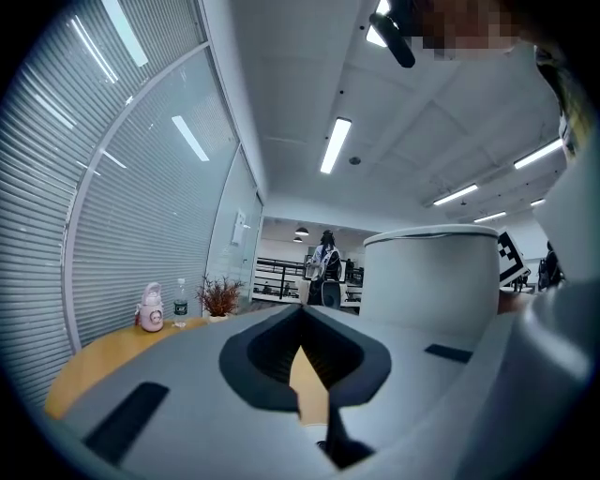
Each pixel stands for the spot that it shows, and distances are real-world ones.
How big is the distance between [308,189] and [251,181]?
6.210 ft

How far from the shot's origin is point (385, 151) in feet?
8.575

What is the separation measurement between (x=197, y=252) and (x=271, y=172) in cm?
300.0

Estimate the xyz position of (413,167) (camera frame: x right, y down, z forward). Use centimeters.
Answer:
(286.9, -177.0, 278.2)

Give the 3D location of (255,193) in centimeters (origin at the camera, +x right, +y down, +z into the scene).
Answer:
(-82.8, -81.9, 250.9)

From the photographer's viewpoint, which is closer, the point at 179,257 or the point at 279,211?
the point at 179,257

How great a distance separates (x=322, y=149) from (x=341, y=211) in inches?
64.99

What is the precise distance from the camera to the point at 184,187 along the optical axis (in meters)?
0.752

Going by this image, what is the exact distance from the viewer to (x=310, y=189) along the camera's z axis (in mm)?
3720

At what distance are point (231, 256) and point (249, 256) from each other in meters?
0.965

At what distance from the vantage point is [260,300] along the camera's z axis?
3294 mm

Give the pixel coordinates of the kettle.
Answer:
(432, 281)

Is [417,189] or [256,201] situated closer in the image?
[256,201]

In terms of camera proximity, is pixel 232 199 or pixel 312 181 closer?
pixel 232 199

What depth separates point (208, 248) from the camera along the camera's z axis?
3.876 feet

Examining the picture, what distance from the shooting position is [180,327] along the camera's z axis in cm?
46.9

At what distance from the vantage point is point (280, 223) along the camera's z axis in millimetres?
5298

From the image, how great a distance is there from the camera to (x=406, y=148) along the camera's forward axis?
7.751 ft
